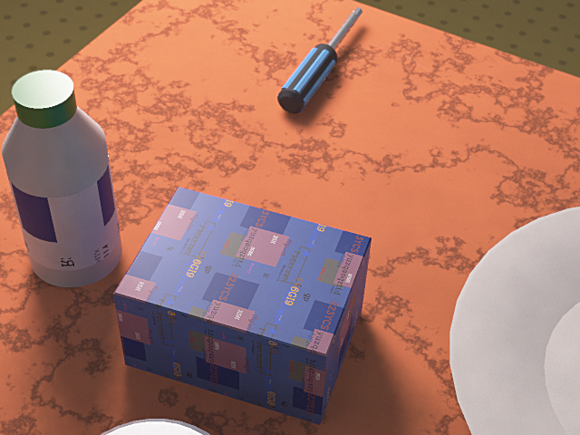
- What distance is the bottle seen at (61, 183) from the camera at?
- 0.480 metres.
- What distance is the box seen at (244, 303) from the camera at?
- 0.457 metres.
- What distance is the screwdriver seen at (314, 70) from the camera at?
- 0.652 metres.
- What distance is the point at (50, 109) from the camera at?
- 0.461 metres.
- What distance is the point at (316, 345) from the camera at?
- 0.441 metres.
